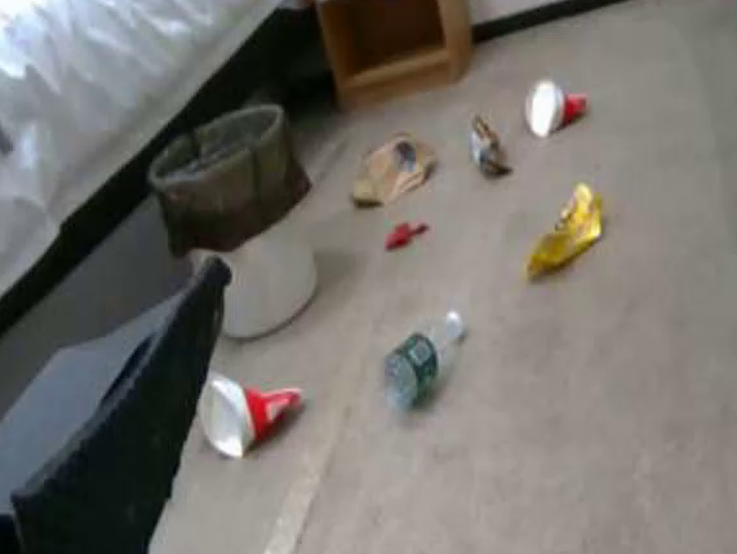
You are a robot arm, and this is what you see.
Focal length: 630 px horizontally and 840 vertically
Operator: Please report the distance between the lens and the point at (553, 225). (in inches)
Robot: The depth of the point at (553, 225) is 44.1 in.
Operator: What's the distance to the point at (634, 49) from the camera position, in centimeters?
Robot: The point at (634, 49) is at a depth of 164.2 cm.
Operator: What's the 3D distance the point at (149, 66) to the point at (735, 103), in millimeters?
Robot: The distance separating the point at (149, 66) and the point at (735, 103) is roughly 1190 mm.
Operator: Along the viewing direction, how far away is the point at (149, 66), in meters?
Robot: The distance from the camera to the point at (149, 66) is 1.349 m.
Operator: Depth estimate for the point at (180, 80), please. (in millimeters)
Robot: From the lens, the point at (180, 80) is about 1442 mm away.
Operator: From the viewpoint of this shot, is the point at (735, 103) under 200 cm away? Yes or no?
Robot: Yes.
